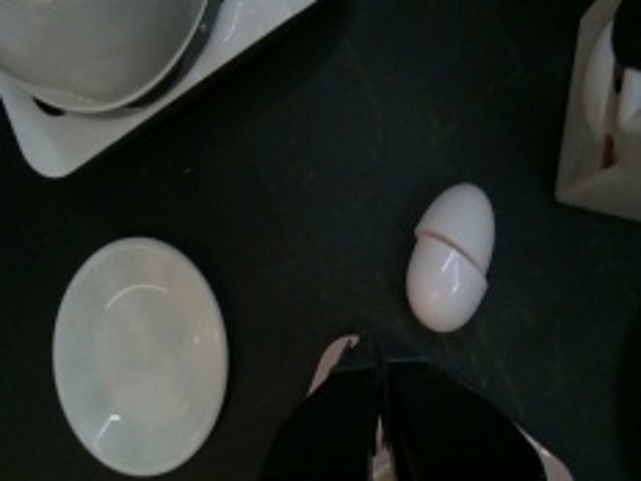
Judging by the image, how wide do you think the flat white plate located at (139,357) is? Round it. 10 centimeters.
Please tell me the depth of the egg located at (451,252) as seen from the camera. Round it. 22 centimeters.
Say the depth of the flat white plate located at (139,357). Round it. 25 centimeters.
